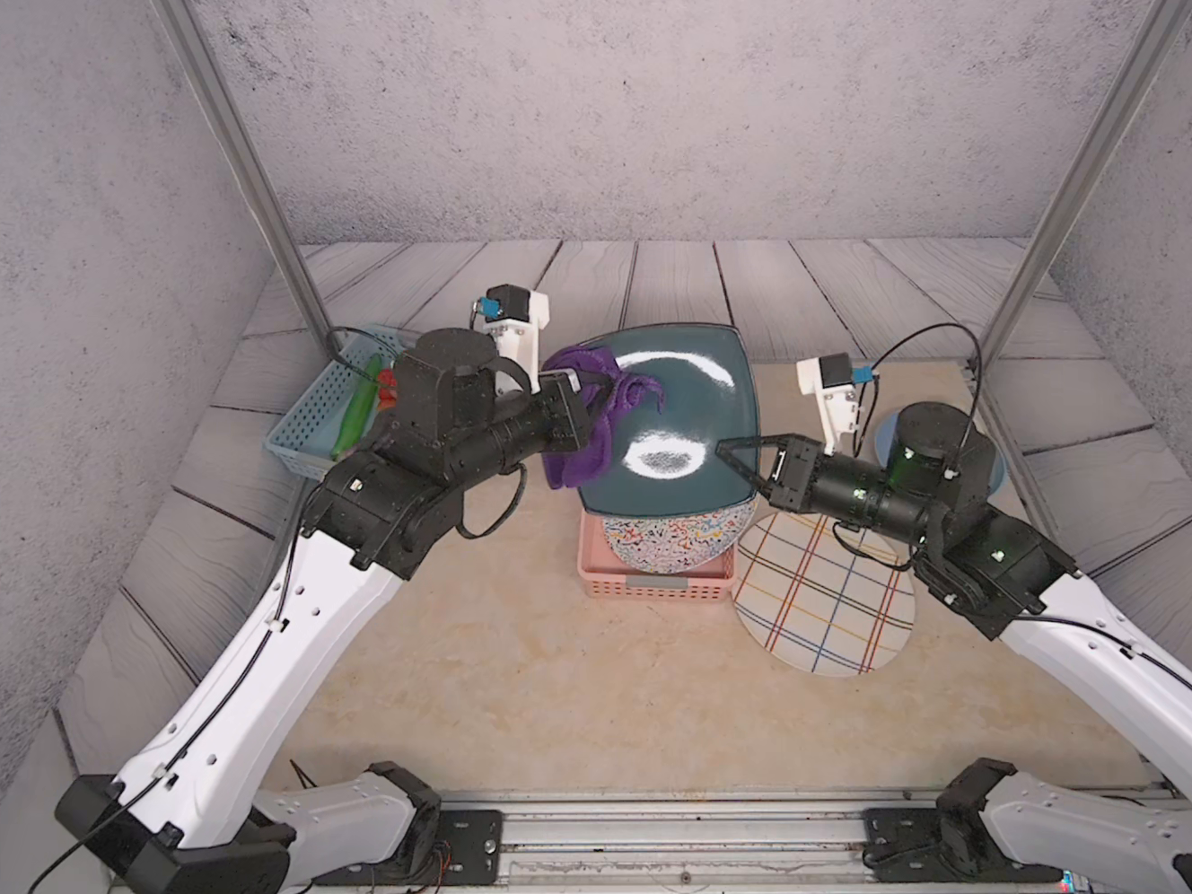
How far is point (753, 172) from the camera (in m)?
0.997
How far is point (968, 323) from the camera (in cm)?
122.3
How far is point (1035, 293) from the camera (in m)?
1.121
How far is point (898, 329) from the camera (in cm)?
121.9
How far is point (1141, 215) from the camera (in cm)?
89.9
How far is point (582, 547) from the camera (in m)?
0.903
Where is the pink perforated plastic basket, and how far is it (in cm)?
(601, 570), 97.0 cm
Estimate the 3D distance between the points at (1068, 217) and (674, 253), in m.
0.593
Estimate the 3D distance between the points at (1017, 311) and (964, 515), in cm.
79.0
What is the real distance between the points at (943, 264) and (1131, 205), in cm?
26.0
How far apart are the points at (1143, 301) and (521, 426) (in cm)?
85.7
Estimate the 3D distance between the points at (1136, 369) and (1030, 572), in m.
0.593
